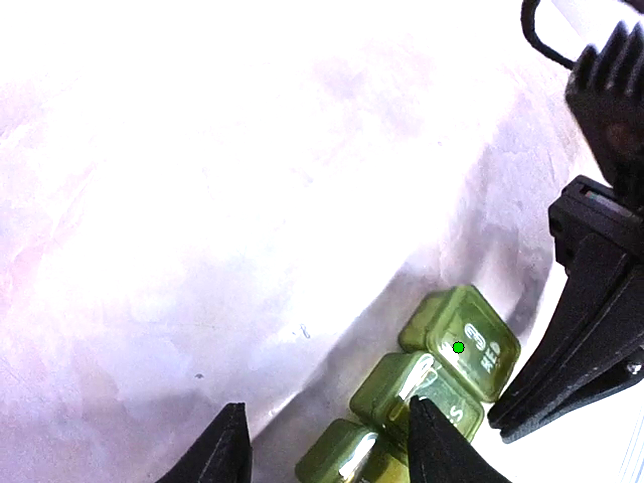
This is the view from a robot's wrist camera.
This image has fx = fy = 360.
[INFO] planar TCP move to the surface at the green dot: right: 1.7 inches, up: 0.4 inches
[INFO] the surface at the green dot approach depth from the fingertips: 0.7 inches
